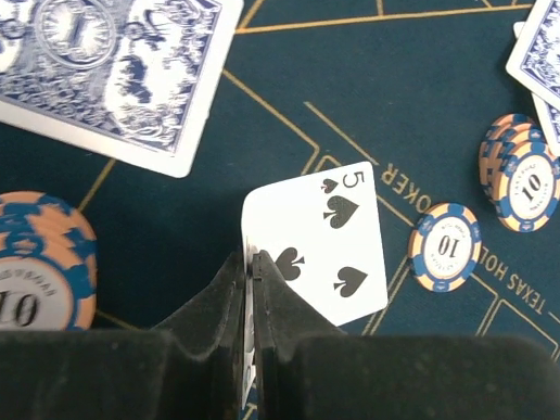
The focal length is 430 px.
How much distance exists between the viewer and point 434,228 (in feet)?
0.61

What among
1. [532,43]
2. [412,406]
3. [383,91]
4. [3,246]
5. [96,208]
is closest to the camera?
[412,406]

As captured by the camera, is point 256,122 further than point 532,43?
No

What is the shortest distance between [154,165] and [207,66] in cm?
3.7

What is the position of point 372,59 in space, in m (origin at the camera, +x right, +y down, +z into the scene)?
(0.036, -0.058, 0.166)

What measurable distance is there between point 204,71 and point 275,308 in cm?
8.3

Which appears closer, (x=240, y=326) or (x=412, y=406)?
(x=412, y=406)

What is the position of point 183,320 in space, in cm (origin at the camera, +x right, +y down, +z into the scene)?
(-1.9, 2.2, 8.5)

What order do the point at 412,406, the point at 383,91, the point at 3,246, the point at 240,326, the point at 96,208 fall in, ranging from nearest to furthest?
the point at 412,406 → the point at 240,326 → the point at 3,246 → the point at 96,208 → the point at 383,91

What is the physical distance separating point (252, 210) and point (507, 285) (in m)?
0.15

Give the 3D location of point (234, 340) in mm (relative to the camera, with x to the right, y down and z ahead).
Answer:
(-8, 23, 74)

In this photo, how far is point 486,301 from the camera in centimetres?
21.3

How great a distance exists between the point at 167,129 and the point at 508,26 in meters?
0.16

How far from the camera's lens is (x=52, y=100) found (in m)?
0.12

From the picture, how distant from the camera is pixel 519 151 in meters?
0.18

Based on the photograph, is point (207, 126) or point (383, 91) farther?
point (383, 91)

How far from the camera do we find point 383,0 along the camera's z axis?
6.48 inches

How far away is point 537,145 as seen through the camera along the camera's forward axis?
18.9cm

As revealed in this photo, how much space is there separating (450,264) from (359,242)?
0.05m

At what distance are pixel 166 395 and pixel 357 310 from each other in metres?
0.15

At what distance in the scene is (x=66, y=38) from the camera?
0.12 m

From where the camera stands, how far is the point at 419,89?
0.18 metres

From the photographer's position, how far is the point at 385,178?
0.577 feet
